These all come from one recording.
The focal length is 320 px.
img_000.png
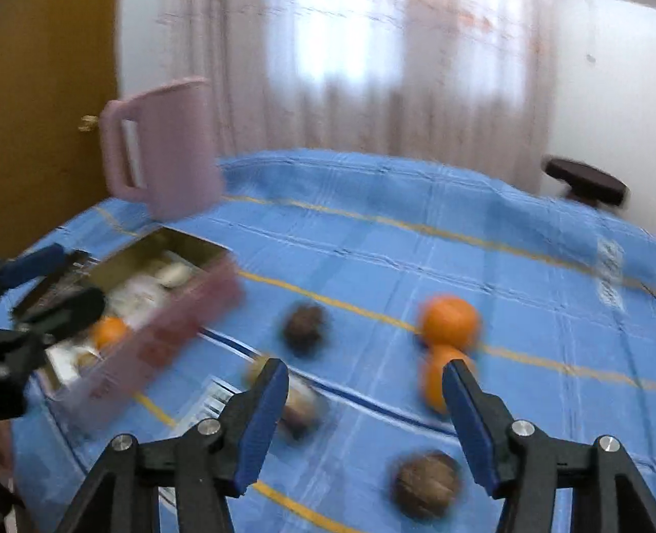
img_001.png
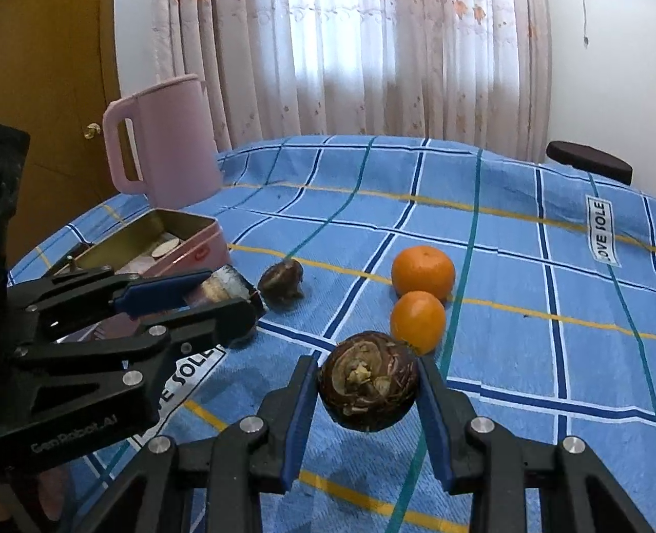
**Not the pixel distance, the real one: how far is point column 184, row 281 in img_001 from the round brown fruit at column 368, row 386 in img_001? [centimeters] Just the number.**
11.0

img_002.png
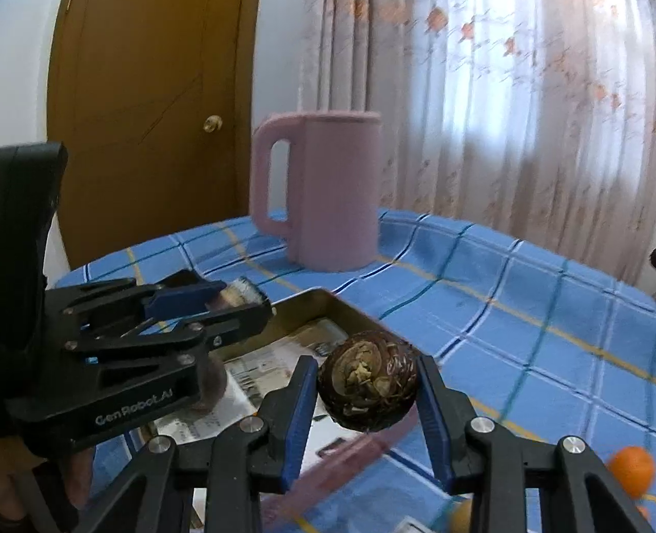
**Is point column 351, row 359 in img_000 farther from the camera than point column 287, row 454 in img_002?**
yes

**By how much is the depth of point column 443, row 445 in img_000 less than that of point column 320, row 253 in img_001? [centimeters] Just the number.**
13.8

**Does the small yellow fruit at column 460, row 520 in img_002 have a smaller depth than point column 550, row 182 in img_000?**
yes

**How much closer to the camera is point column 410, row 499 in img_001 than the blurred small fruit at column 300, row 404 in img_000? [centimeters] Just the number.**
5.1

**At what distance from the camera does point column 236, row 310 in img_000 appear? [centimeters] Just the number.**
26.9

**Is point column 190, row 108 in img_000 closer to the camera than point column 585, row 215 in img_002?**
yes

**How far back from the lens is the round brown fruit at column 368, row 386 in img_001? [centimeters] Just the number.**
9.6

